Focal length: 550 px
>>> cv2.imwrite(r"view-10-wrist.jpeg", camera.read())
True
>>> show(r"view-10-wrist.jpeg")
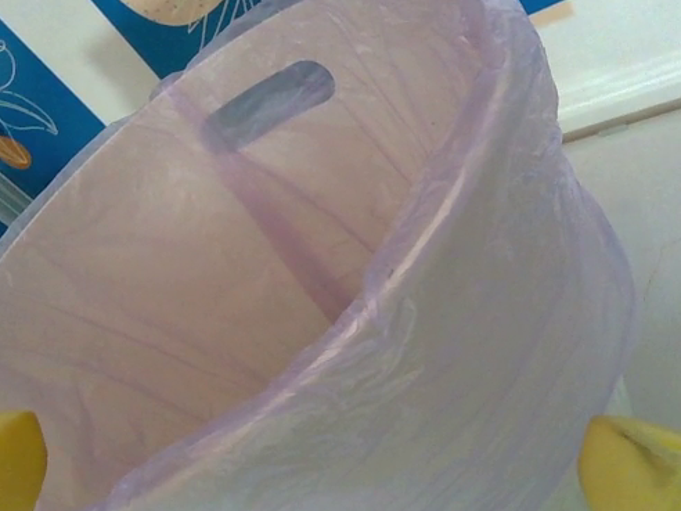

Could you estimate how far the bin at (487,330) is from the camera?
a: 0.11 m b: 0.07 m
a
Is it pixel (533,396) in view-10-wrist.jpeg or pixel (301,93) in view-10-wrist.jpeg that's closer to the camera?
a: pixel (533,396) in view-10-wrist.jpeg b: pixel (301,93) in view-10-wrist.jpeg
a
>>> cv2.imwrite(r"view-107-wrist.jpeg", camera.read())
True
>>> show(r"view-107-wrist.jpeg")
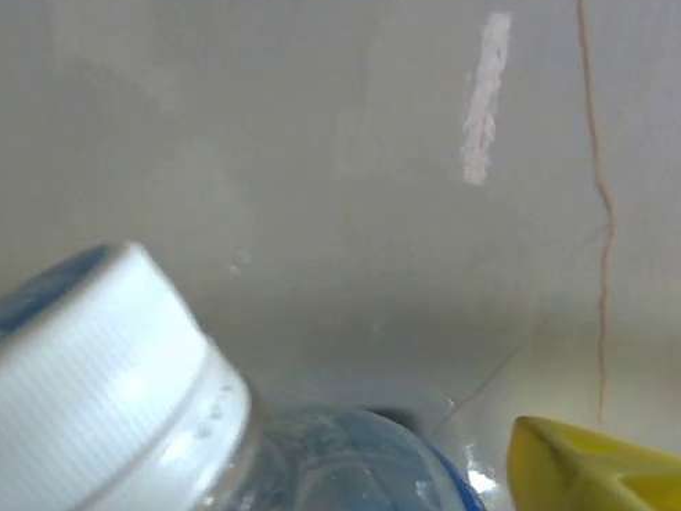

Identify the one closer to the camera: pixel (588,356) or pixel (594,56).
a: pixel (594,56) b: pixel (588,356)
a
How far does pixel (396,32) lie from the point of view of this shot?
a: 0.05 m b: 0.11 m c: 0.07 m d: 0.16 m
c
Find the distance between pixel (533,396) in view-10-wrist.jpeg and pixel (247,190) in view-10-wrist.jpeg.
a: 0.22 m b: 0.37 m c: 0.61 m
a
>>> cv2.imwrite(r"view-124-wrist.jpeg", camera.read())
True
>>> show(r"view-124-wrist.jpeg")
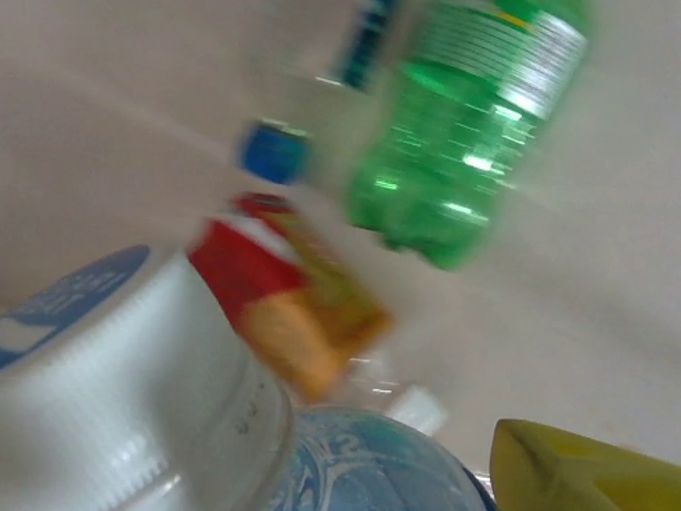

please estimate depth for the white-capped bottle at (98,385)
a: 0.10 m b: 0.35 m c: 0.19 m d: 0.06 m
d
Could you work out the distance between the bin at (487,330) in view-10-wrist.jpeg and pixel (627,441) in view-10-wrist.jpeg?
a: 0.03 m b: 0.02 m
a
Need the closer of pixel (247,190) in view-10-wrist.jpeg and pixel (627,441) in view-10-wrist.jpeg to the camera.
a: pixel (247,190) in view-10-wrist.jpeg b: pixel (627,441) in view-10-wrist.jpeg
b
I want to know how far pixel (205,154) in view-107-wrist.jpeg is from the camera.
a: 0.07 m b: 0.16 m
a
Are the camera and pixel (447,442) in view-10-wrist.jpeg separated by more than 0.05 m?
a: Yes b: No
a
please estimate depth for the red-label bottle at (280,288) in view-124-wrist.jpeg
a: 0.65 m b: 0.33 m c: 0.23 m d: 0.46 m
c
